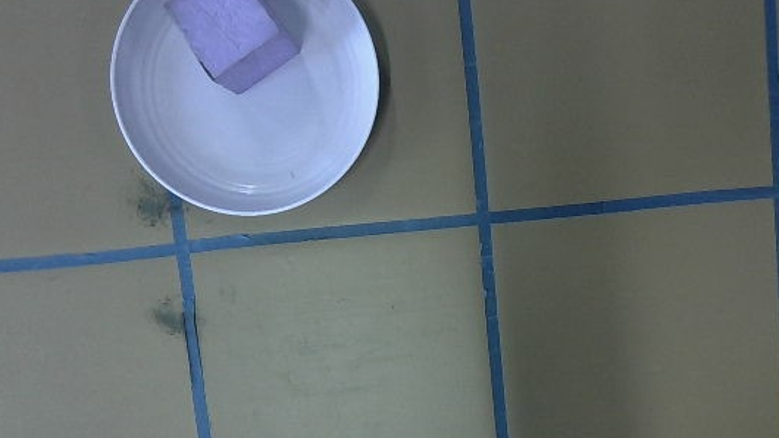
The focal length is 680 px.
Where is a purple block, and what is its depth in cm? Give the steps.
Location: (240, 44)
Edge pixels: (196, 55), (265, 3)
Size in the image = √((265 − 196)² + (55 − 3)²) = 86 px
Actual size ≈ 5.9 cm
Distance = focal length × actual size ÷ size in the image = 680 × 5.9 ÷ 86 = 46.7 cm
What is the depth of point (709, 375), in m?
0.56
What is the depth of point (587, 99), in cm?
54.1
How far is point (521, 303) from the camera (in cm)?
55.2
